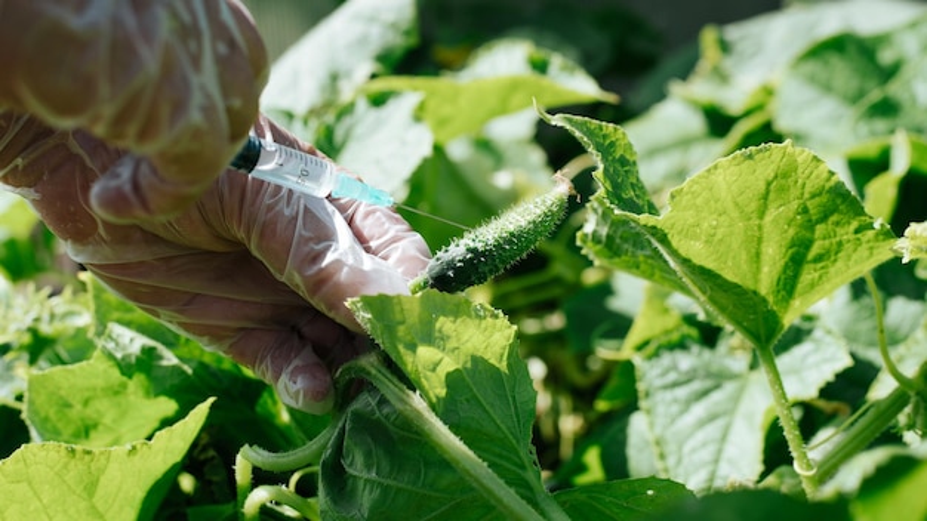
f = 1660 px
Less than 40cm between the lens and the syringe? Nope
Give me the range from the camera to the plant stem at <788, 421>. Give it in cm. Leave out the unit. 66.0
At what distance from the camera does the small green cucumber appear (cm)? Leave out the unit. 62.8
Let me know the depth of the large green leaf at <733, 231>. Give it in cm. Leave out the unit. 65.0
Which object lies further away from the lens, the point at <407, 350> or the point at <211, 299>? point at <211, 299>
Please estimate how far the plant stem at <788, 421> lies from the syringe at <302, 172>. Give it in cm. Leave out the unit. 21.9
